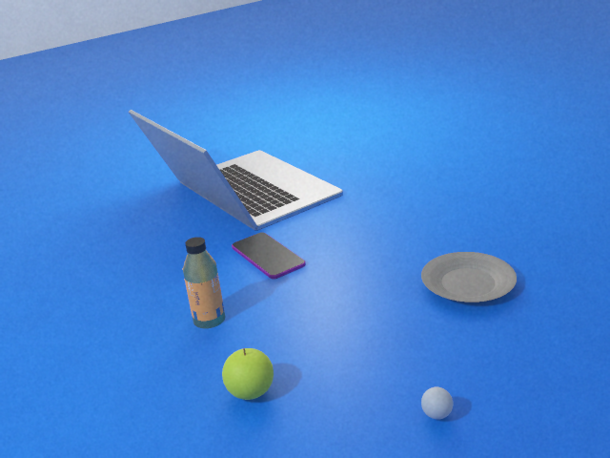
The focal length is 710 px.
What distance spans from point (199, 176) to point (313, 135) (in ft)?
1.556

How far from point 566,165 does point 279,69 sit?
45.23 inches

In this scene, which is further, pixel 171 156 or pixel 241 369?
pixel 171 156

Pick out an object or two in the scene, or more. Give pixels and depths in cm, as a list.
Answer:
- phone [268, 255]: 128.3 cm
- laptop [248, 176]: 159.1 cm
- bottle [203, 285]: 107.7 cm
- plate [469, 277]: 117.0 cm

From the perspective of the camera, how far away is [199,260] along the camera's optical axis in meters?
1.066

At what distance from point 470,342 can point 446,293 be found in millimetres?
114

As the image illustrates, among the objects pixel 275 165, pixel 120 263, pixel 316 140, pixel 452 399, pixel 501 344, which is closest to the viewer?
pixel 452 399

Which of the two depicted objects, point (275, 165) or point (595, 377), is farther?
point (275, 165)

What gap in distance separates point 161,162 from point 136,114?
286 millimetres

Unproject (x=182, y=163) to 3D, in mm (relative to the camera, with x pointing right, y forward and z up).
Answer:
(-252, 1452, 134)

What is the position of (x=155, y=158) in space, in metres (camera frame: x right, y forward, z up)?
(-0.373, 1.766, 0.175)

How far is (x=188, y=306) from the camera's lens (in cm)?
117.3

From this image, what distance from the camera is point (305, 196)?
1477mm

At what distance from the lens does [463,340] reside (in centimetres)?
103.4

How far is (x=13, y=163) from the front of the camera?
1.822 metres

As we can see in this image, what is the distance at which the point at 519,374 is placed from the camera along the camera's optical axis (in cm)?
95.9

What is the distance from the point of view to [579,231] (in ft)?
4.191

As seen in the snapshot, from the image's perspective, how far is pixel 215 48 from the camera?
8.913ft
